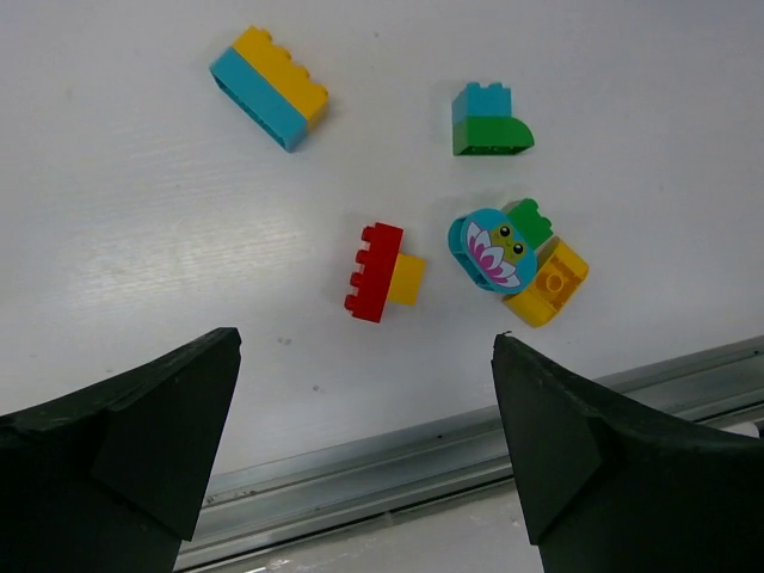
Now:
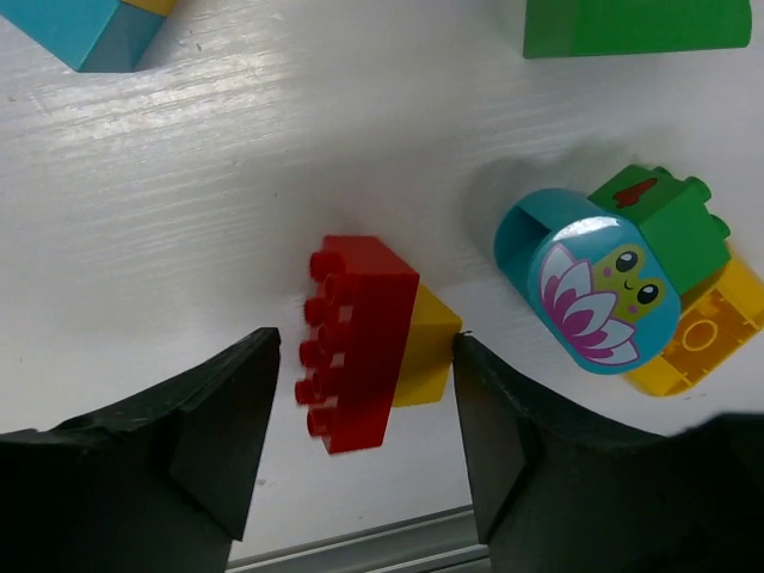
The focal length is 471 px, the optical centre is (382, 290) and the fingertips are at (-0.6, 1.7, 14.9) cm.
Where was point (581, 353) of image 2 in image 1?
[492, 280]
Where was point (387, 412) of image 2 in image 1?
[384, 302]
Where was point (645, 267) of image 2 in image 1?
[514, 235]
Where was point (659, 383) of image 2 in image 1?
[541, 312]
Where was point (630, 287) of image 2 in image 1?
[509, 244]
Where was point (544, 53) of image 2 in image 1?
[460, 149]
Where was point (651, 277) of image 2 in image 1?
[518, 240]
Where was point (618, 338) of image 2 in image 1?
[509, 272]
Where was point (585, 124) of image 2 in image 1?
[484, 183]
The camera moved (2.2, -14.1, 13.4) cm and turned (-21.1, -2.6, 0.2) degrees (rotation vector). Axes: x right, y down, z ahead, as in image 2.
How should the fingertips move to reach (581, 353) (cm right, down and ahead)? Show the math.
Match in image 1: (492, 280)
Lens distortion: small
Without the rotation = (492, 280) rotated by (21.1, 2.6, -0.2) degrees = (525, 95)
Shift in y = 95 − 353 = -258 px
Pixels from centre = 95 − 290 = -195 px
Depth = (focal length × move down − pixels from centre × move ahead) ÷ shift = (471 × (-14.1) − (-195) × 13.4) ÷ (-258) = (-6641.1 − (-2613)) ÷ (-258) = -4028.1 ÷ (-258) = 15.6 cm
Right of the camera = (x − centre x) × depth ÷ focal length = (581 − 382) × 15.6 ÷ 471 = 6.6 cm
Down from the camera = (y − centre y) × depth ÷ focal length = (353 − 290) × 15.6 ÷ 471 = 2.1 cm
From the fingertips = (right, down, depth) − fingertips = (6.6, 2.1, 15.6) − (-0.6, 1.7, 14.9) = (7.2, 0.4, 0.7) cm
Between the fingers? no
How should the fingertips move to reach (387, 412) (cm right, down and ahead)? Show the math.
Match in image 1: (384, 302)
Lens distortion: small
Without the rotation = (384, 302) rotated by (21.1, 2.6, -0.2) degrees = (406, 122)
Shift in y = 122 − 412 = -290 px
Pixels from centre = 122 − 290 = -168 px
Depth = (focal length × move down − pixels from centre × move ahead) ÷ shift = (471 × (-14.1) − (-168) × 13.4) ÷ (-290) = (-6641.1 − (-2251.2)) ÷ (-290) = -4389.9 ÷ (-290) = 15.1 cm
Right of the camera = (x − centre x) × depth ÷ focal length = (387 − 382) × 15.1 ÷ 471 = 0.2 cm
Down from the camera = (y − centre y) × depth ÷ focal length = (412 − 290) × 15.1 ÷ 471 = 3.9 cm
From the fingertips = (right, down, depth) − fingertips = (0.2, 3.9, 15.1) − (-0.6, 1.7, 14.9) = (0.8, 2.2, 0.2) cm
Between the fingers? maybe
